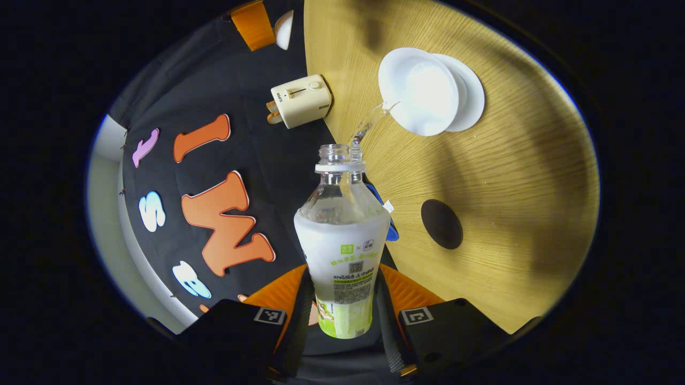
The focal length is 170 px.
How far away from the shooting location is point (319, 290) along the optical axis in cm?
10.4

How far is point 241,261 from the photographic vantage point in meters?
0.458

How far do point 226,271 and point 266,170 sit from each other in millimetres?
429

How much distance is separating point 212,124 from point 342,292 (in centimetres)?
74.0

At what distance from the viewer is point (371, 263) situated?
0.095 metres

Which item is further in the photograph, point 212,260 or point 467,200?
point 212,260

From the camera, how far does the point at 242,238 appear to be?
47.1 cm

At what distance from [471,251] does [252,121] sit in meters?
0.729

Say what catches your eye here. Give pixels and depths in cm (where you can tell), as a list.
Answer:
- dark round coaster [441, 224]: 24.9 cm
- uncapped clear water bottle [342, 235]
- open white teacup [420, 91]
- white saucer [471, 93]

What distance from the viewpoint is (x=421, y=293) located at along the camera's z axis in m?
0.081

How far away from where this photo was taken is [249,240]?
47.5cm

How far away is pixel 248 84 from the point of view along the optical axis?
422 mm

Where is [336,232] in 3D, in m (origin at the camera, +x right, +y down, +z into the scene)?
(-0.003, 0.020, 0.081)

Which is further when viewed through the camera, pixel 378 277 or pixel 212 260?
pixel 212 260

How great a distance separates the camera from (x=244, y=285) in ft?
1.476

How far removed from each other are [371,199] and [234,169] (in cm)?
56.2

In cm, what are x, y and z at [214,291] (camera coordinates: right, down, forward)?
(-50.3, 42.4, 42.6)
